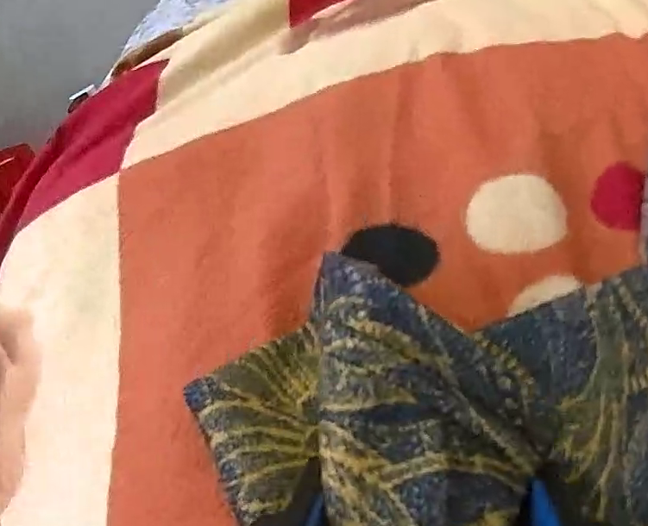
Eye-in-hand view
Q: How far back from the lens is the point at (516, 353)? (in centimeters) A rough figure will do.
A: Roughly 14 cm
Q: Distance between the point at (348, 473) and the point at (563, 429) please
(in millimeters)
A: Roughly 62 mm
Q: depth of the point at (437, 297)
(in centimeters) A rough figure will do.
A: Roughly 16 cm
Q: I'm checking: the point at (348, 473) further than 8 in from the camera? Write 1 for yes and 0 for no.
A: 0
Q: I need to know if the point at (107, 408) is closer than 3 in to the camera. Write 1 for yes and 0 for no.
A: 0
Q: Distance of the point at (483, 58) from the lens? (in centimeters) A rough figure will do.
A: Roughly 21 cm
